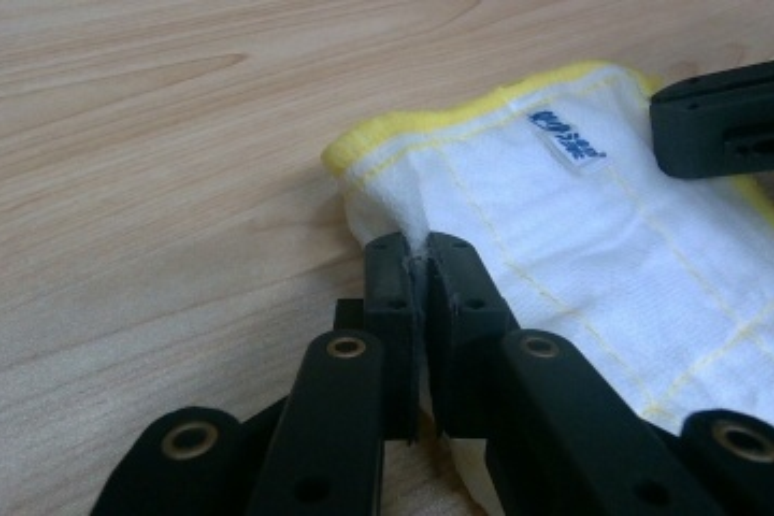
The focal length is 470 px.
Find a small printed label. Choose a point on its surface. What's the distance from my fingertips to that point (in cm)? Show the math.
Where the fingertips would meet: at (413, 266), depth: about 11.2 cm
Small printed label: at (560, 132), depth: about 13.3 cm
Ahead = object depth - fingertip depth = 13.3 - 11.2 = 2.1 cm
Right of the fingertips: about 4.4 cm
Down from the fingertips: about -3.8 cm
Straight-line distance = sqrt(ahead^2 + right^2 + down^2) = sqrt(2.1^2 + 4.4^2 + (-3.8)^2) = 6.2 cm
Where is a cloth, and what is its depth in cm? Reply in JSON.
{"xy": [652, 263], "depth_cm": 11.3}
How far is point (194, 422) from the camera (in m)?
0.061
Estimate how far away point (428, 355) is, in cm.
8.6
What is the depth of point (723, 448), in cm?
5.4
